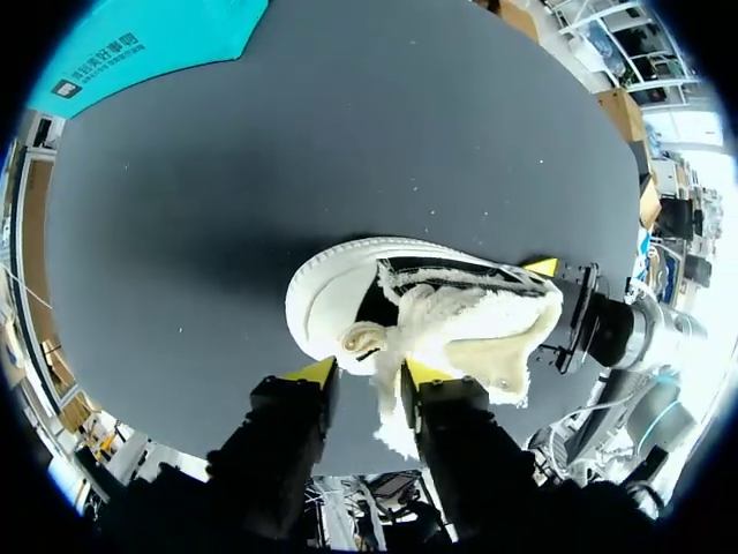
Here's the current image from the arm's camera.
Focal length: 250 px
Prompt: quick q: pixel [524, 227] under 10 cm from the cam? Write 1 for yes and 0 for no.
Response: 0

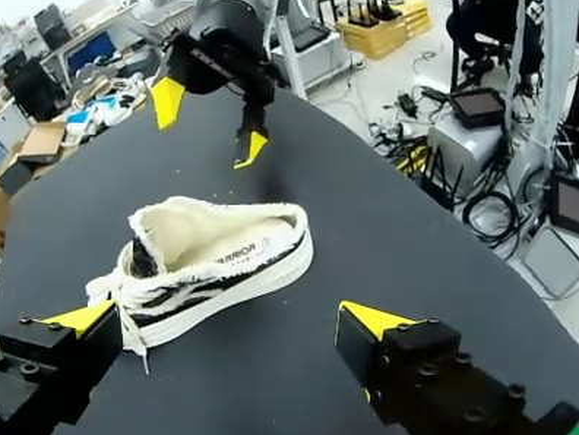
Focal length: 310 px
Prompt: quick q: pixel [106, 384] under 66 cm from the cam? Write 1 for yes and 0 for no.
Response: 1

